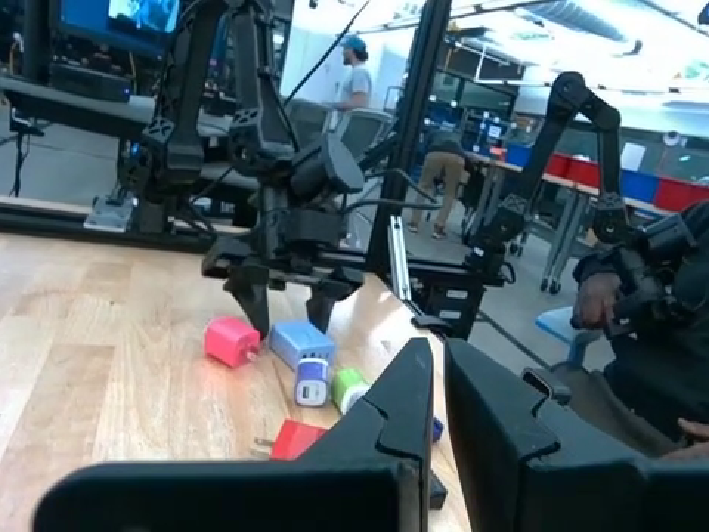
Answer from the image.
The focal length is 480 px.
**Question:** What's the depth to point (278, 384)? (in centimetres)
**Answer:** 45 centimetres

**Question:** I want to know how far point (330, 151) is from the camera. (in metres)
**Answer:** 0.51 metres

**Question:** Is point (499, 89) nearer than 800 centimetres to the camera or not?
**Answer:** yep

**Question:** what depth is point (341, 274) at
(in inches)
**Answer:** 22 inches

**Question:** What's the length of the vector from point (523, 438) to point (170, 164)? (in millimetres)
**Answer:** 659 millimetres

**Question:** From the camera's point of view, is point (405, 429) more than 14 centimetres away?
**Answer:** nope

